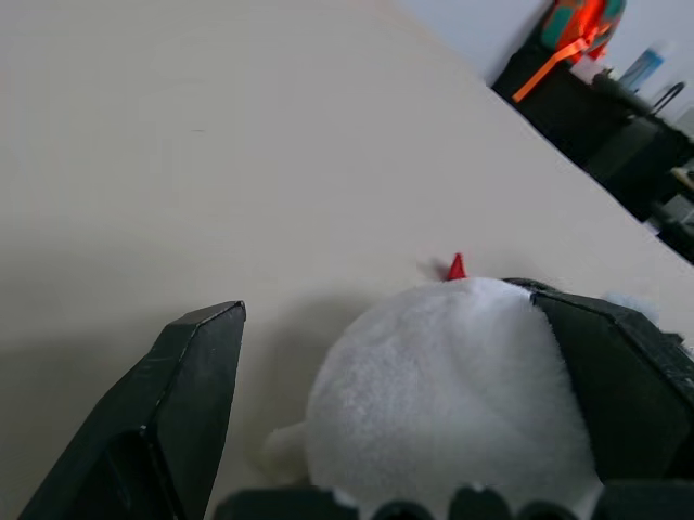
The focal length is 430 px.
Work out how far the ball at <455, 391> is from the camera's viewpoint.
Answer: about 8.7 cm
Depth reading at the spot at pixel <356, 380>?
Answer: about 9.2 cm
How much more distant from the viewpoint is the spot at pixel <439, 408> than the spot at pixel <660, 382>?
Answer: about 2.2 cm
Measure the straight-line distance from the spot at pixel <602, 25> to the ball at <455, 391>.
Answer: about 117.7 cm
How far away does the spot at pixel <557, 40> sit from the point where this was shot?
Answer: about 99.8 cm
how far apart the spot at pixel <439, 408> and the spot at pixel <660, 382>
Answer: about 3.8 cm
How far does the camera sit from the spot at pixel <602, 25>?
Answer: about 94.6 cm
